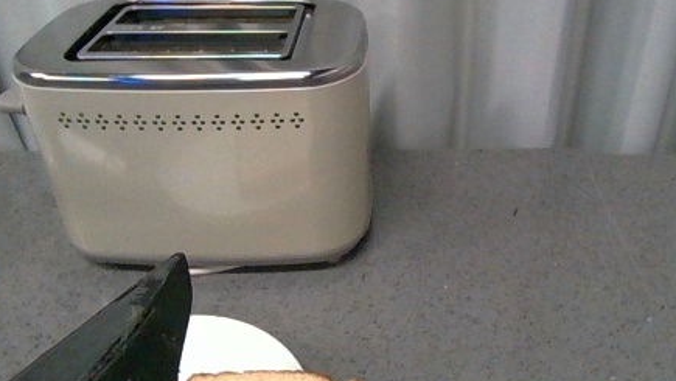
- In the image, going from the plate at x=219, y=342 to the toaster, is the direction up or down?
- Up
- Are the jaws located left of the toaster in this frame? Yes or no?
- No
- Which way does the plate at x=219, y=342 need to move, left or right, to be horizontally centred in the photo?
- Right
